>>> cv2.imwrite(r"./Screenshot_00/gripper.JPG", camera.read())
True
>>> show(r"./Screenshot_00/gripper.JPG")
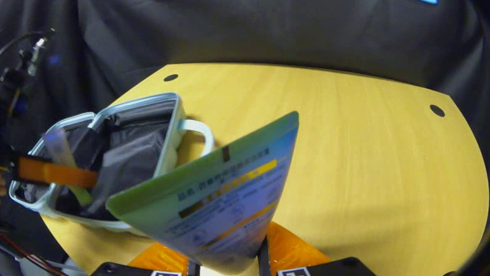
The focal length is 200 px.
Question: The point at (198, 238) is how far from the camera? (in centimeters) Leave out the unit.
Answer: 6.3

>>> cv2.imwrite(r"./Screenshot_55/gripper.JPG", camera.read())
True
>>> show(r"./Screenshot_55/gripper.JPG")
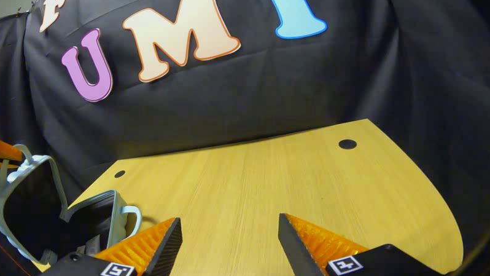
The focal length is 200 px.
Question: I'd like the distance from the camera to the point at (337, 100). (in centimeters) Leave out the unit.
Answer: 62.6

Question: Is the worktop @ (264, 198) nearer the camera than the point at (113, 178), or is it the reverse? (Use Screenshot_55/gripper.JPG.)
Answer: worktop @ (264, 198)

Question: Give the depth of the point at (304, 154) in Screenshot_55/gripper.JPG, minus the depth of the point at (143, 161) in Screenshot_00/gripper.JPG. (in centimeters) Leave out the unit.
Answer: 21.9

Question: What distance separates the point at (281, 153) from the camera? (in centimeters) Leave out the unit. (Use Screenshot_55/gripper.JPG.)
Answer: 58.5

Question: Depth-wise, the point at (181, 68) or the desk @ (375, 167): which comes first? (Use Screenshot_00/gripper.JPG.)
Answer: desk @ (375, 167)

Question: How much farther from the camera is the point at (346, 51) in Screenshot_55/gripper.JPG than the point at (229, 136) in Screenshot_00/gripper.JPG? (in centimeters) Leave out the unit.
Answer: 17.2

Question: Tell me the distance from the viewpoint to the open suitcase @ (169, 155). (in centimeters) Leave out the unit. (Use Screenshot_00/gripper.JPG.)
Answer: 29.1

